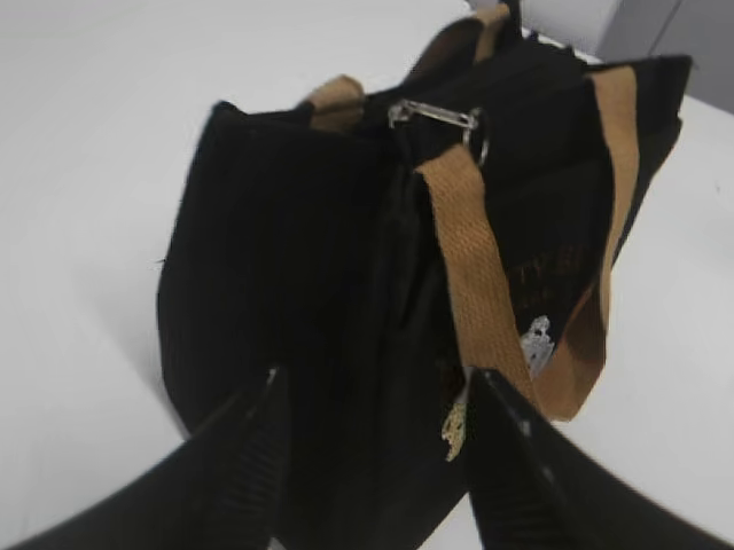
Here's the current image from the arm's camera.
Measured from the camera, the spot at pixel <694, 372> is 298 millimetres away.
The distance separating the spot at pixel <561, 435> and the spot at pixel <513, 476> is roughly 11 millimetres.
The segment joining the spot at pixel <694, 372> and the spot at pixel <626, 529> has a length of 273 millimetres.
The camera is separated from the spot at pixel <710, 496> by 248 millimetres.
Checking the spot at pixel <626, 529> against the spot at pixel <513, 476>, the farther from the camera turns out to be the spot at pixel <513, 476>.
